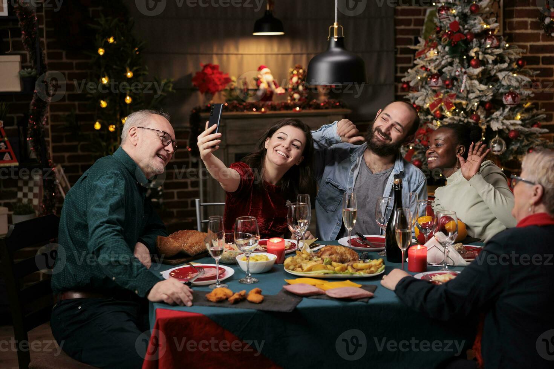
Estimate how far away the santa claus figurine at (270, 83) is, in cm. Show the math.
Endpoints: (265, 65), (265, 101)
Actual size ≈ 36.8 cm
Apparent size = 101 - 65 = 36 px
Focal length ≈ 520 px
Depth = focal length × actual size / apparent size = 520 × 36.8 / 36 = 531.6 cm
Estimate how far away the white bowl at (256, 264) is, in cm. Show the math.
Endpoints: (235, 258), (276, 258)
Actual size ≈ 14.5 cm
Apparent size = 276 - 235 = 41 px
Depth = focal length × actual size / apparent size = 520 × 14.5 / 41 = 183.9 cm
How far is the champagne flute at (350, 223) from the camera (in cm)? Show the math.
Endpoints: (349, 192), (349, 247)
Actual size ≈ 22.1 cm
Apparent size = 247 - 192 = 55 px
Depth = focal length × actual size / apparent size = 520 × 22.1 / 55 = 208.9 cm
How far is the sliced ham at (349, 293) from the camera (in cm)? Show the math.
Endpoints: (325, 291), (373, 294)
Actual size ≈ 14.9 cm
Apparent size = √((373 - 325)² + (294 - 291)²) = 48 px
Depth = focal length × actual size / apparent size = 520 × 14.9 / 48 = 161.4 cm
